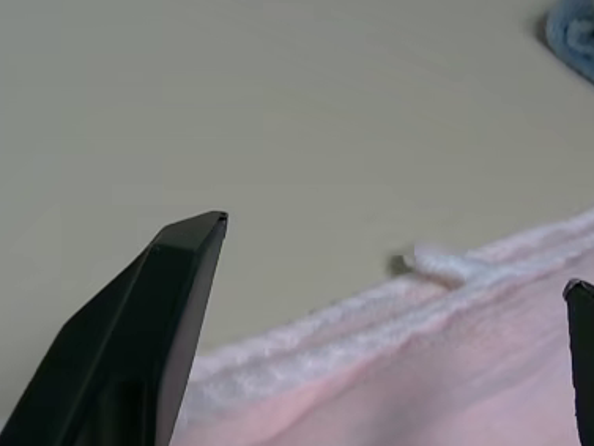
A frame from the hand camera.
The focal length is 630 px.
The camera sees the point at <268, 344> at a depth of 0.217 metres.
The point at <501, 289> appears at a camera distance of 0.252 metres.
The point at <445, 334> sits 0.231 metres from the camera.
